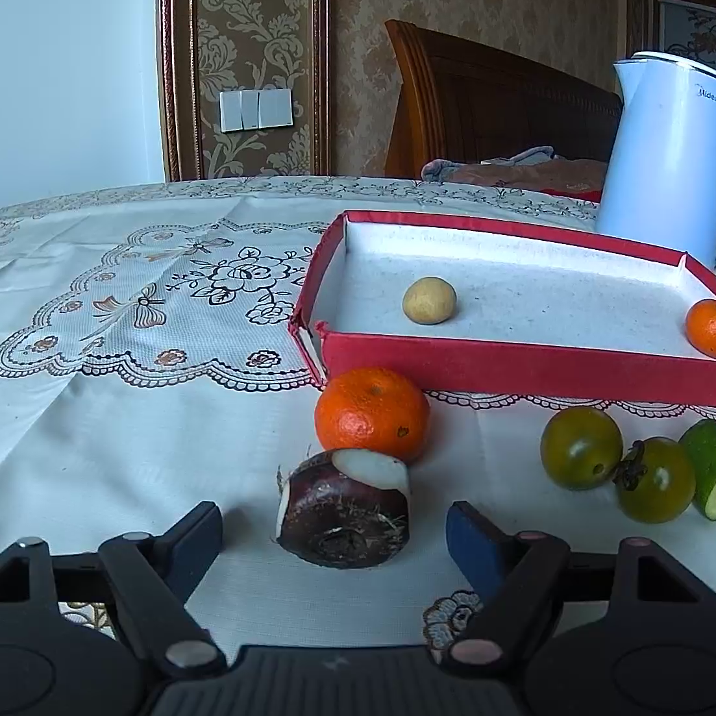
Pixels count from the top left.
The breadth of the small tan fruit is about 0.032 m.
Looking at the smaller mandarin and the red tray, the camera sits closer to the red tray.
